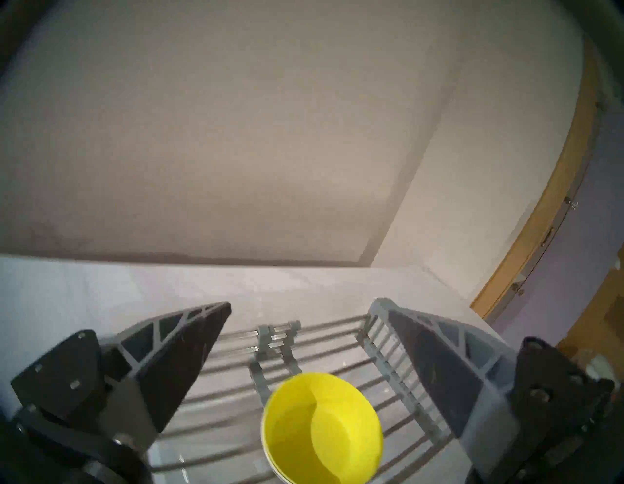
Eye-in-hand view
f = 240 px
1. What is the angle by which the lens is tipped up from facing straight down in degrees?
64°
